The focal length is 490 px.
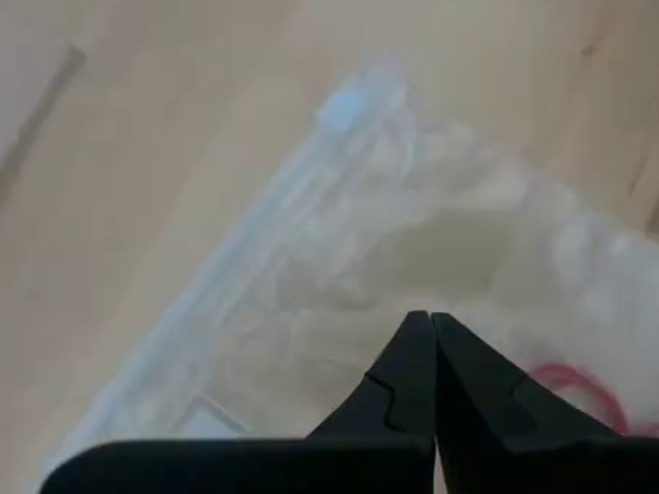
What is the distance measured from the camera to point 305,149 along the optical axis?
147 millimetres

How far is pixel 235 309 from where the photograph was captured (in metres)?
0.140

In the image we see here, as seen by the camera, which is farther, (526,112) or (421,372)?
(526,112)

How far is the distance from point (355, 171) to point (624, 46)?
0.319 ft

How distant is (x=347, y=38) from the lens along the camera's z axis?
15.2cm

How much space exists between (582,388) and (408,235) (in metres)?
0.066

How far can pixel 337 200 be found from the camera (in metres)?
0.144

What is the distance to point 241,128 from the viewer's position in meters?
0.149

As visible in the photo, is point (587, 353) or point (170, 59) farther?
point (170, 59)

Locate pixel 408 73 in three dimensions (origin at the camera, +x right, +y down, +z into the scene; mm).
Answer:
(24, -53, 149)

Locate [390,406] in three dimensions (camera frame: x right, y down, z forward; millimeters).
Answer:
(8, 20, 62)

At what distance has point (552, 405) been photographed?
0.060 meters

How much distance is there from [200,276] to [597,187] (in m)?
0.120

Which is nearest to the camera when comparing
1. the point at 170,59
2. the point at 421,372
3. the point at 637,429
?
the point at 421,372

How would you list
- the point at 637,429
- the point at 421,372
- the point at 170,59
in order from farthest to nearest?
the point at 170,59 > the point at 637,429 > the point at 421,372

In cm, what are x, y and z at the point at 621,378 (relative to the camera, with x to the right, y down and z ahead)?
(8.4, 3.8, 13.2)

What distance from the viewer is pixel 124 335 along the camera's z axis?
140mm

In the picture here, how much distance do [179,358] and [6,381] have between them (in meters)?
0.045

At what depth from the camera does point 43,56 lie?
15.6cm

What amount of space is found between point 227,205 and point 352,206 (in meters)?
0.036

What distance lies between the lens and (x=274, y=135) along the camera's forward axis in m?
0.148

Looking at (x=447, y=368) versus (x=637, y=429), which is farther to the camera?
(x=637, y=429)

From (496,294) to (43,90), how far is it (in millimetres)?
146
